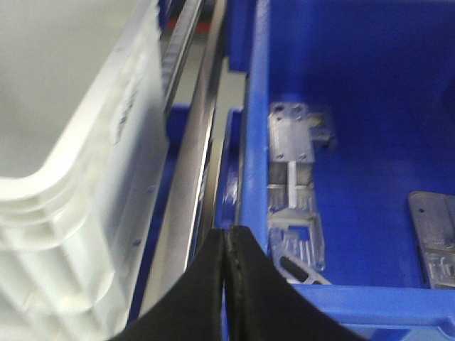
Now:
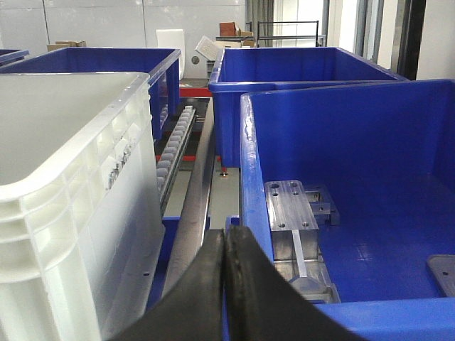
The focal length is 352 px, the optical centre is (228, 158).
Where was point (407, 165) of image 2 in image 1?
[418, 91]
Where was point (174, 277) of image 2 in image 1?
[176, 195]
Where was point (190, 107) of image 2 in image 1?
out of view
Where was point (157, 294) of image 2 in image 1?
[160, 207]
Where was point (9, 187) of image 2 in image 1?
[28, 181]
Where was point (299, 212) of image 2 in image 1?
[299, 142]
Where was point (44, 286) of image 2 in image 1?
[65, 251]
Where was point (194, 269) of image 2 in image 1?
on the gripper
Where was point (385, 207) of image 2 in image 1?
[384, 135]
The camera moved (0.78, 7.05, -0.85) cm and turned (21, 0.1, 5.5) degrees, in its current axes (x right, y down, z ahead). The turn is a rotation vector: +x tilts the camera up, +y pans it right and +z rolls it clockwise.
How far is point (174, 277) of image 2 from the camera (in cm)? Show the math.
Same point in image 1: (176, 195)
Lens distortion: small
Corrected for the turn = (176, 195) rotated by (-21, -0.1, -5.5) degrees = (180, 343)
Disparity in y = 343 - 277 = 66 px
Pixels from centre = 343 - 158 = 185 px
Depth = (focal length × move down - pixels from centre × move ahead) / disparity = (352 × 7.05 - 185 × (-0.85)) / 66 = (2481.6 - (-157.25)) / 66 = 2638.85 / 66 = 40.0 cm
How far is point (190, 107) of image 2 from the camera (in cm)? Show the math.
Same point in image 1: out of view, so can't triangulate
Depth by eye ≈ 118.4 cm
